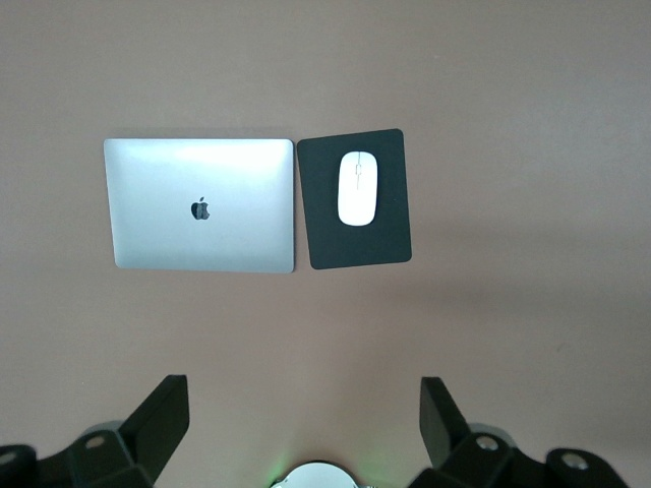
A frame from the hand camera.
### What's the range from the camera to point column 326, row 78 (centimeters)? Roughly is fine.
59 centimeters

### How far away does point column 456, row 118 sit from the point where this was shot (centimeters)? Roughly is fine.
59 centimeters

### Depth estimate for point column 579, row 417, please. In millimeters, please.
675 millimeters

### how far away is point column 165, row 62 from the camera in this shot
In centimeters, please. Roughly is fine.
60 centimeters

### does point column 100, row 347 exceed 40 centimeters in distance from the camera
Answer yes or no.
Yes

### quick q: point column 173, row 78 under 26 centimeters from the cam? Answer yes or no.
No

